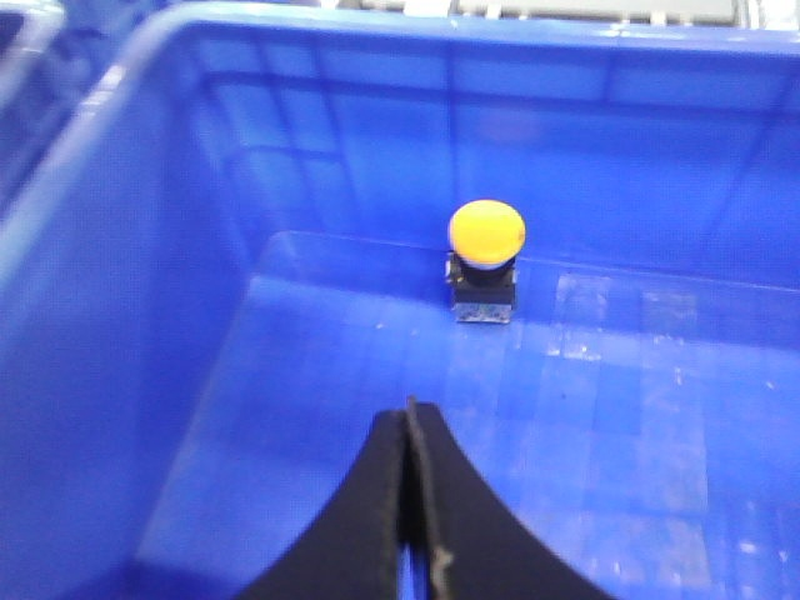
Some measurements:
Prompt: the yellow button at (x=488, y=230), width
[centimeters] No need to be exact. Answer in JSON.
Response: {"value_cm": 4}

